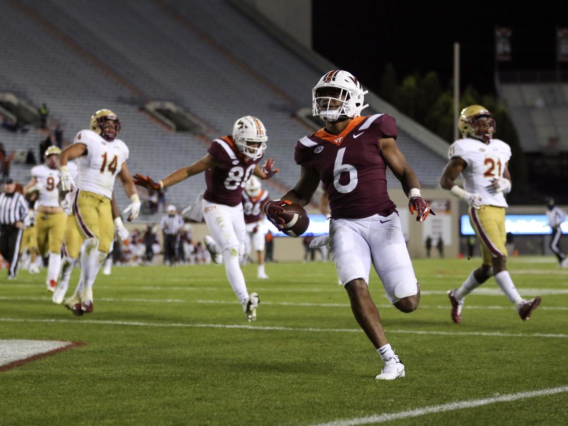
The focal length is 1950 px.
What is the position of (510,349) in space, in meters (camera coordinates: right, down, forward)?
(1.55, 0.94, 13.38)

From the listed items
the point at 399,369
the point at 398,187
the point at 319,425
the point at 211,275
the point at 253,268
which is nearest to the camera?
the point at 319,425

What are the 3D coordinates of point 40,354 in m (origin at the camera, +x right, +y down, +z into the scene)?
(-1.59, 0.92, 12.76)

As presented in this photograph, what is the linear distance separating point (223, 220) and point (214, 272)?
23.1 m

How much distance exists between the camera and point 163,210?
210ft

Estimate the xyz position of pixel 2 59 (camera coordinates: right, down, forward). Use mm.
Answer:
(-10192, -5546, 70758)

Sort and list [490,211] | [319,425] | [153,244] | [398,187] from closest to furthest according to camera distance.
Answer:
[319,425]
[490,211]
[153,244]
[398,187]

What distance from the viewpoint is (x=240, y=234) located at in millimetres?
18688

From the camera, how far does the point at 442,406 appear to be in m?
9.07

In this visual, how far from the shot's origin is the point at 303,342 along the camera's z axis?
14.3m

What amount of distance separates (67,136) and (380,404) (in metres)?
56.8

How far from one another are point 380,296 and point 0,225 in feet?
38.0

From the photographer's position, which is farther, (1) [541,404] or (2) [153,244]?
(2) [153,244]

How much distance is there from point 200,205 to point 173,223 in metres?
35.2

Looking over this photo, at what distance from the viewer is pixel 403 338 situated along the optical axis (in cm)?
1480

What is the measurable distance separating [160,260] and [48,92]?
1158 cm

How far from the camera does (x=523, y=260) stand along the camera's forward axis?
2490 inches

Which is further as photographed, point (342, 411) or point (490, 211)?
point (490, 211)

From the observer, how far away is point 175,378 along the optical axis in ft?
35.7

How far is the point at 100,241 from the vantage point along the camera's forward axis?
1836 centimetres

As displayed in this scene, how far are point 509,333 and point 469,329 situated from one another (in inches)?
34.5

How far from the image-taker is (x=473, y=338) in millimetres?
14843
